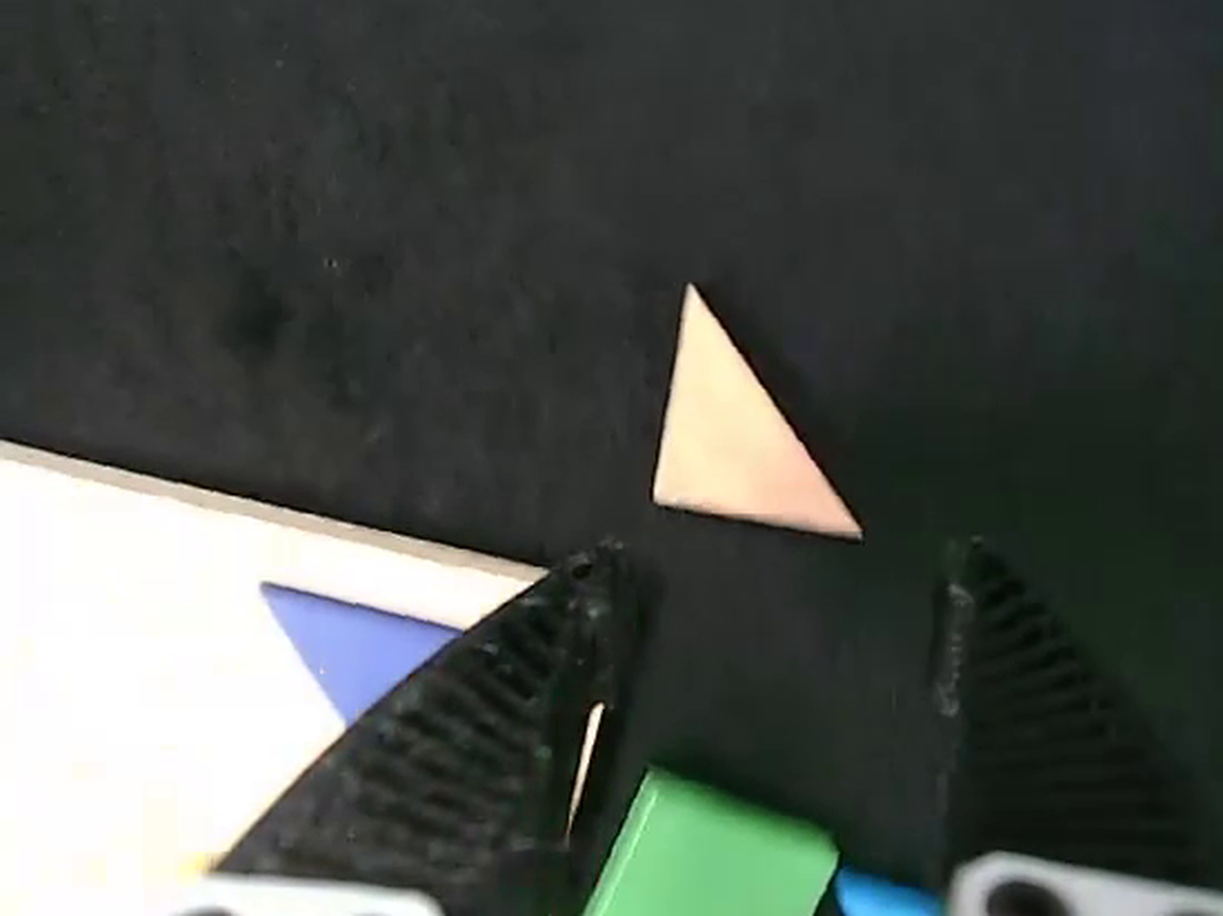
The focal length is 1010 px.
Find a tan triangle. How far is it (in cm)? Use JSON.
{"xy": [743, 443], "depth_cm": 16.5}
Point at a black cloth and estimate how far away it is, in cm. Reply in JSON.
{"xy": [1068, 150], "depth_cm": 17.2}
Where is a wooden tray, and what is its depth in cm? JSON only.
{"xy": [156, 616], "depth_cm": 17.3}
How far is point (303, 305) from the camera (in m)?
0.169
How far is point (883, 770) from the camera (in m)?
0.184
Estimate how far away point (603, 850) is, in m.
0.184
